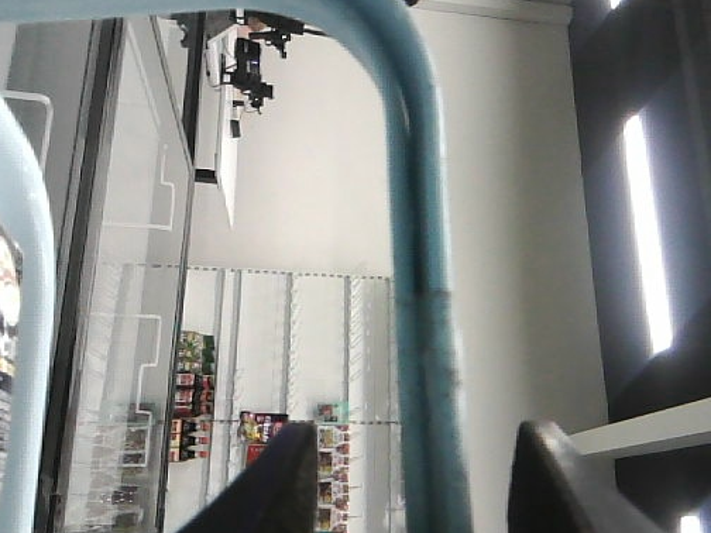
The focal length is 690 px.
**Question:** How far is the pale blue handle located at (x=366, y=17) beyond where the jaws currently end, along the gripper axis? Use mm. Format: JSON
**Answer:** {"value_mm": 31}

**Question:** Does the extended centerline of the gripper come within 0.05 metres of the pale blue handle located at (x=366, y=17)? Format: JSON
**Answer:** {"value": false}

